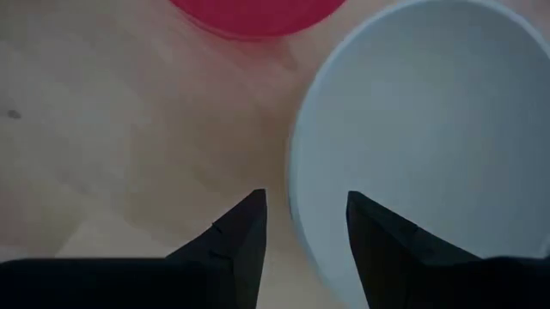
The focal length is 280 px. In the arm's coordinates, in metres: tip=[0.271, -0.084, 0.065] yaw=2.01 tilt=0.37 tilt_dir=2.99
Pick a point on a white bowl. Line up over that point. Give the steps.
White bowl: pixel (430, 129)
Spot straight below the gripper: (269, 178)
Offset right in the picture ≈ 0.088 m
Offset up in the picture ≈ 0.032 m
Picture right, in the arm's axes = (cos(yaw), sin(yaw)) = (cos(2.01), sin(2.01)) = (-0.425, 0.905)
Picture up, in the arm's axes = (-sin(yaw), cos(yaw)) = (-0.905, -0.425)
Move = offset right · picture right + offset up · picture up = 0.088 · (-0.425, 0.905) + 0.032 · (-0.905, -0.425) = (-0.066, 0.066) m
Goal = tip + move = (0.271, -0.084) + (-0.066, 0.066) = (0.205, -0.018) m
Distance to move = √((-0.066)² + 0.066²) = 0.093 m
Lined up before the move (within 0.02 m)? 0.093 ≥ 0.02, so no
